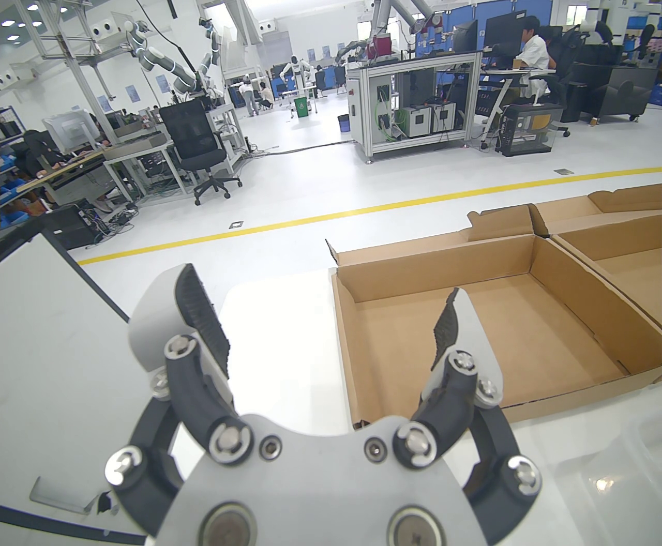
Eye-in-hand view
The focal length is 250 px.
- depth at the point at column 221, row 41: 140.3 in
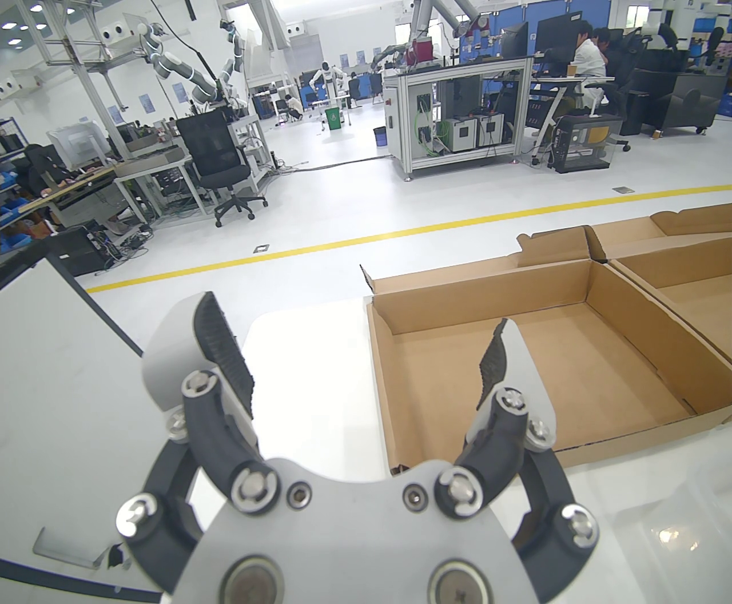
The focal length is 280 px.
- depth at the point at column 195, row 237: 108.1 in
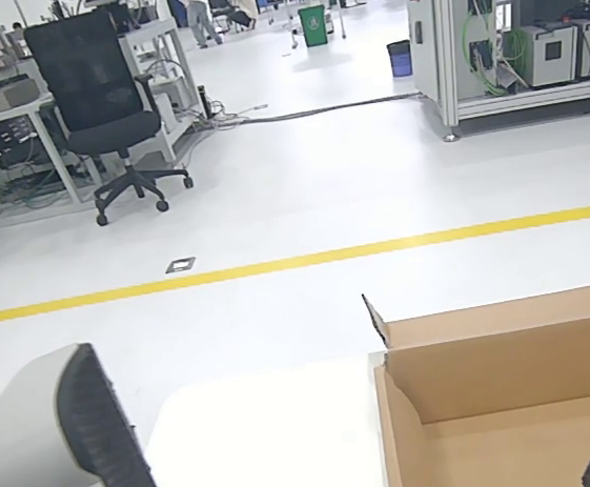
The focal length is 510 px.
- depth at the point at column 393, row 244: 83.8 in
